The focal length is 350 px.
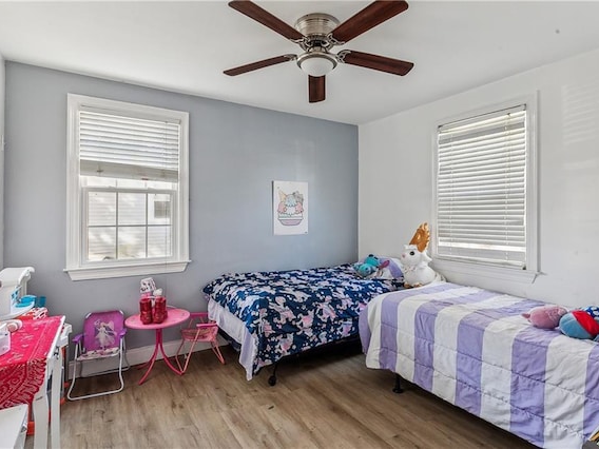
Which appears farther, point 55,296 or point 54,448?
point 55,296

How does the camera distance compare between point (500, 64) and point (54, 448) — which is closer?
point (54, 448)

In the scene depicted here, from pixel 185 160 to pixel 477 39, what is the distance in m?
2.62

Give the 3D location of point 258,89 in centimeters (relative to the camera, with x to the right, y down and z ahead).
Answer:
(-38, -126, 324)

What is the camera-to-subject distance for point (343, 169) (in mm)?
4492

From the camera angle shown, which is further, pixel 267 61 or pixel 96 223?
pixel 96 223

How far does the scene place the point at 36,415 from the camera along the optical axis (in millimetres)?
1523

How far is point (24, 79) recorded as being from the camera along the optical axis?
2.73m

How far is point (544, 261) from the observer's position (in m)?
2.79

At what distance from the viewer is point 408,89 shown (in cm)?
325

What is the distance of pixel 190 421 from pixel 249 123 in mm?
2815

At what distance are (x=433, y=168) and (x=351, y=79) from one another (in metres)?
1.30

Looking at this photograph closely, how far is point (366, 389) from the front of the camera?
8.97 ft

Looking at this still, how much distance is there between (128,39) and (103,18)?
0.25m

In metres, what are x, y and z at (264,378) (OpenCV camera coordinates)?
(-0.29, 1.28, 2.87)

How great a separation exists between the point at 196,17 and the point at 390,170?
2723mm

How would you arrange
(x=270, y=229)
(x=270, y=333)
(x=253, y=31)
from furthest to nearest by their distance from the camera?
(x=270, y=229)
(x=270, y=333)
(x=253, y=31)

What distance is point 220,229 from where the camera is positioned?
360 cm

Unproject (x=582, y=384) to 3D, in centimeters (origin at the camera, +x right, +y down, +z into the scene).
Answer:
(139, 78, 170)

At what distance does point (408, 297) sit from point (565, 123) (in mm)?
1780

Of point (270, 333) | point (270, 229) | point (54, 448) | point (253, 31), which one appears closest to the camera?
point (54, 448)

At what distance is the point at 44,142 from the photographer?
2.80 m

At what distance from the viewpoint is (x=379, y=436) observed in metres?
2.14
